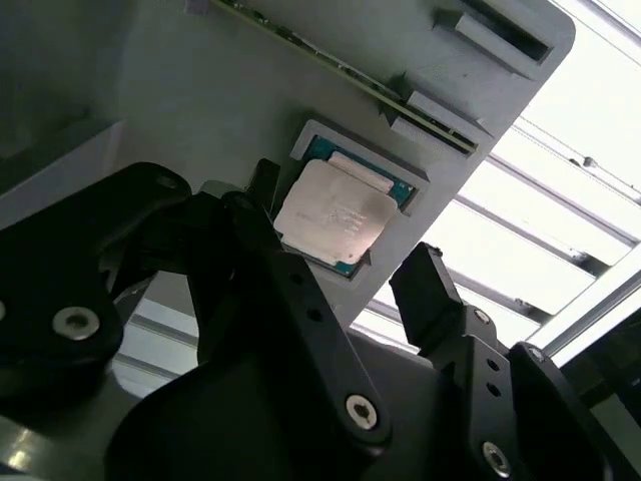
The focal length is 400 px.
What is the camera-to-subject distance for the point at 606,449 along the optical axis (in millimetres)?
82

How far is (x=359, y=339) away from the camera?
0.281ft

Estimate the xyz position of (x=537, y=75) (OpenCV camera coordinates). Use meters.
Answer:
(0.071, -0.053, 0.128)

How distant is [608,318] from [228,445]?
0.242 m

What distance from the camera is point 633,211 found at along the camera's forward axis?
0.189 metres

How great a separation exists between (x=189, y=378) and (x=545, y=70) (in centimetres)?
13.7

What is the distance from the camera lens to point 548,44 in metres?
0.124

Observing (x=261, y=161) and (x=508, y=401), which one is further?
(x=261, y=161)

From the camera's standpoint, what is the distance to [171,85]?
0.513 ft

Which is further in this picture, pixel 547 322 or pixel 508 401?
pixel 547 322

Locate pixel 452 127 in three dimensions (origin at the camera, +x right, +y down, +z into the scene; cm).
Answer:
(4.7, -3.9, 13.9)

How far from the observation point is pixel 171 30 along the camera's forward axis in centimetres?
14.6

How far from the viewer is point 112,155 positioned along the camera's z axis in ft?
0.562

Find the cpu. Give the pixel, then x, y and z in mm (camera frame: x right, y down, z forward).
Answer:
[335,211], at (7, -11, 168)

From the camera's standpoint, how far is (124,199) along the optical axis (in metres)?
0.087

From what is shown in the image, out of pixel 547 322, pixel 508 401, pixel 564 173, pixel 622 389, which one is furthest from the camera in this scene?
pixel 622 389

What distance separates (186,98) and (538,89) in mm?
139

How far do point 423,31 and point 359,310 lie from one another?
0.137 meters
